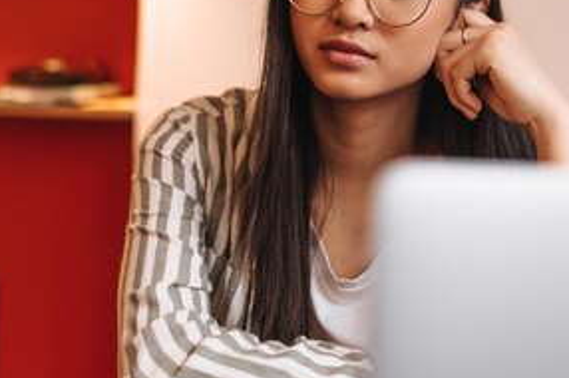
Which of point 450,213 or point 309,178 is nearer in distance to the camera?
point 450,213

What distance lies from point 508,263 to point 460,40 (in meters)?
1.19

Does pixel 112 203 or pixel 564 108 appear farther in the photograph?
pixel 112 203

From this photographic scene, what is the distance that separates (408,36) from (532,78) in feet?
0.68

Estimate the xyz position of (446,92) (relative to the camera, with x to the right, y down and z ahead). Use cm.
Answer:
(27, -16, 175)

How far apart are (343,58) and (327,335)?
0.42 meters

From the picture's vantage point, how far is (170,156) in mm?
1623

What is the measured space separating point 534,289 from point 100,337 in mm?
2610

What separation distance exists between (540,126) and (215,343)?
0.59 meters

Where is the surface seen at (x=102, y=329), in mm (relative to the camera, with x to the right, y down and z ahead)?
(-504, 388, 3042)

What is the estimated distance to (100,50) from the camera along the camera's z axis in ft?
9.94

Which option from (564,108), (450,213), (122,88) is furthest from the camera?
(122,88)

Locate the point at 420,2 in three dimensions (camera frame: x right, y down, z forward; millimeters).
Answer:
(212, -289, 1645)

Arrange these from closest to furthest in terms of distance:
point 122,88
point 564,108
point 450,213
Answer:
point 450,213 < point 564,108 < point 122,88

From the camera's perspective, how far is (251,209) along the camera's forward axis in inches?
64.2

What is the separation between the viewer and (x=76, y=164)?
10.1 feet

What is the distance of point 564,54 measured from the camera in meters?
2.37

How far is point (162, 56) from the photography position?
2.76 meters

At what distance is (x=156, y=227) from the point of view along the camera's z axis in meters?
1.55

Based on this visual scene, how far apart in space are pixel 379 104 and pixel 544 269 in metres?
1.22

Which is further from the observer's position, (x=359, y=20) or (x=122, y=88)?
(x=122, y=88)

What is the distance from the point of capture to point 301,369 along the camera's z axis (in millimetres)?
1240

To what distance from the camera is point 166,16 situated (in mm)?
2759
